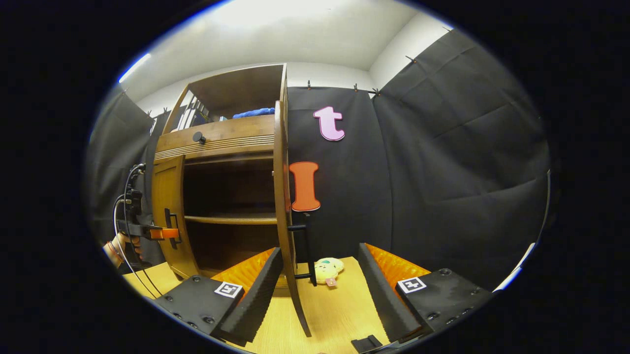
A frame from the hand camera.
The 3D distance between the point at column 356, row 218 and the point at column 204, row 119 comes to 109.2 cm.
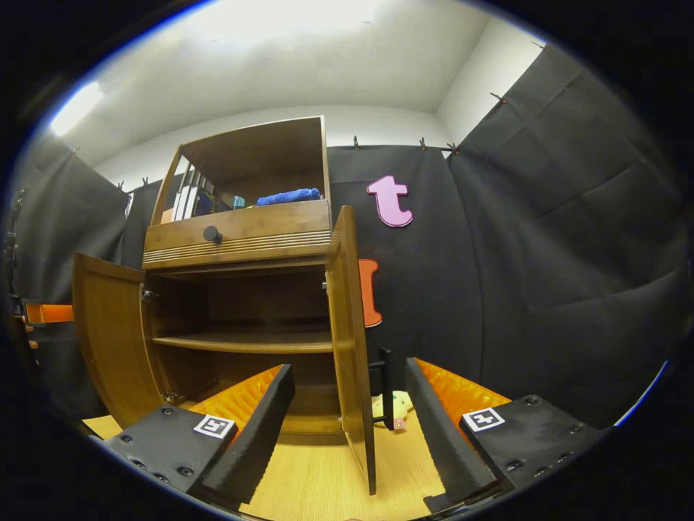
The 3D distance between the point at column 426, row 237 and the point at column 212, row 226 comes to 88.4 cm.
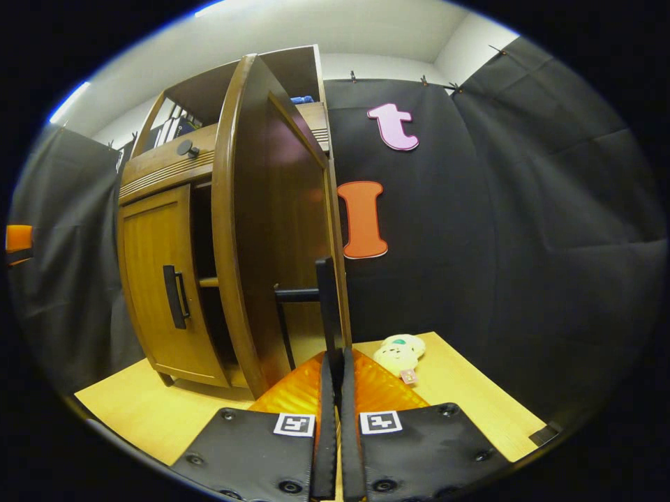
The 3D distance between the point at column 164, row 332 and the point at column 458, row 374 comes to 79.0 cm.
